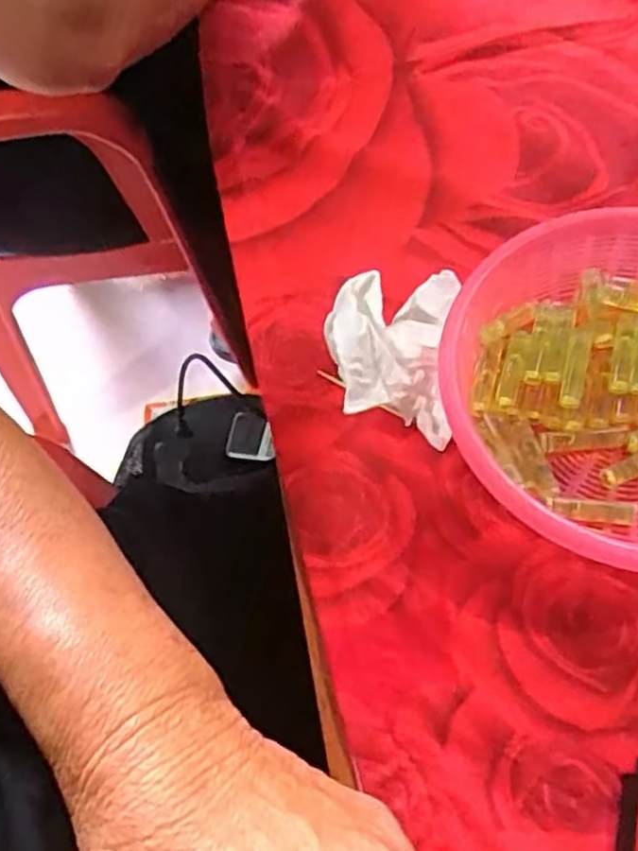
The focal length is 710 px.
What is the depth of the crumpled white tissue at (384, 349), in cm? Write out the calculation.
Edge pixels: (440, 270), (440, 452)
Actual size ~ 8.4 cm
Size in the image = 452 - 270 = 182 px
Distance = focal length * actual size / size in the image = 710 * 8.4 / 182 = 32.8 cm
